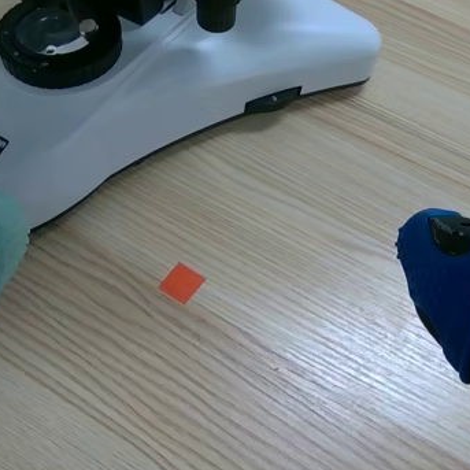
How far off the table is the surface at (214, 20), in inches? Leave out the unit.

4

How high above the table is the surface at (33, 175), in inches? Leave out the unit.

2

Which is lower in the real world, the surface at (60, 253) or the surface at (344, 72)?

surface at (60, 253)

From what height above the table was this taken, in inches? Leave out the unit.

11

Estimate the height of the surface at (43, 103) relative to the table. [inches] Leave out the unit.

3

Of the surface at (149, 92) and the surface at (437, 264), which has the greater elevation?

surface at (437, 264)

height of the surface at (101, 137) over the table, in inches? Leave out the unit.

2

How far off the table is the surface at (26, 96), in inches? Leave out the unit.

3

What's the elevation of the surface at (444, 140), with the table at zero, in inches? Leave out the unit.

0

